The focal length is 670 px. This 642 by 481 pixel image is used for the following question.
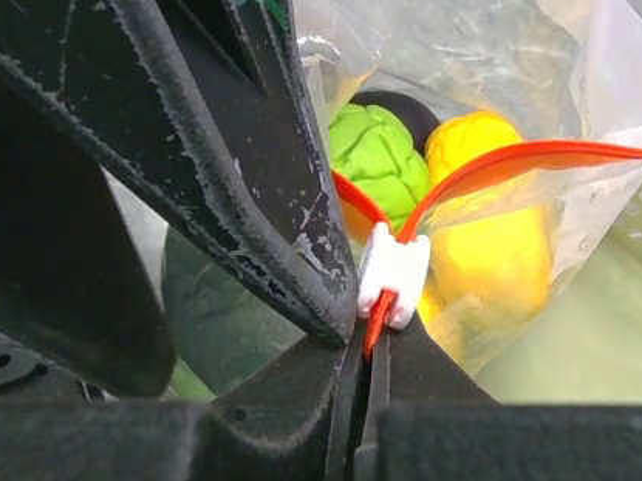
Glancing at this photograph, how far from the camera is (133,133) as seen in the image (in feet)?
0.237

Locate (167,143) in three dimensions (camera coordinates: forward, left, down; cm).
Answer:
(7.3, 1.6, -1.0)

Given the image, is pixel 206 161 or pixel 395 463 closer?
pixel 395 463

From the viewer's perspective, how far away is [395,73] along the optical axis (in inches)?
16.49

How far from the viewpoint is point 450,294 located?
0.748ft

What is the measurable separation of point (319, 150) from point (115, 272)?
0.039 meters

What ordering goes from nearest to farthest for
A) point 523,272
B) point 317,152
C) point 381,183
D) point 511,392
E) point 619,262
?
point 317,152
point 523,272
point 381,183
point 511,392
point 619,262

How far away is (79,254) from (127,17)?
5.7cm

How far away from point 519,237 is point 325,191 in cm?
13.0

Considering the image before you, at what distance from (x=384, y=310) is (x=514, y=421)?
84 mm

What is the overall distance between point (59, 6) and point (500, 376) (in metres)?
0.337

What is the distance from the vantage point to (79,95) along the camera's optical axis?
6.9cm

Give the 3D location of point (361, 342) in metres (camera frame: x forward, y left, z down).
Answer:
(0.105, -0.006, 0.016)

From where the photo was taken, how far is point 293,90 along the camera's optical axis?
0.103 m

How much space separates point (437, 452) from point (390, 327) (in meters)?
0.081

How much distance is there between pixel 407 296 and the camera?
0.121 meters

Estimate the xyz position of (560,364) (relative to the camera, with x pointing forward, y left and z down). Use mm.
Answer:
(368, -135, 70)

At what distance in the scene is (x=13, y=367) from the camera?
12.74 inches

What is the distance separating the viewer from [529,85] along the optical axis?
0.434 metres

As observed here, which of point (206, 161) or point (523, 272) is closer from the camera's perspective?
point (206, 161)

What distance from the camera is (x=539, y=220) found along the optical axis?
0.213 m

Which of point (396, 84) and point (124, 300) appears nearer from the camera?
point (124, 300)

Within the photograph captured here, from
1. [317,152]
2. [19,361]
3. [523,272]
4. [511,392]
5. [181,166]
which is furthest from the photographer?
[511,392]
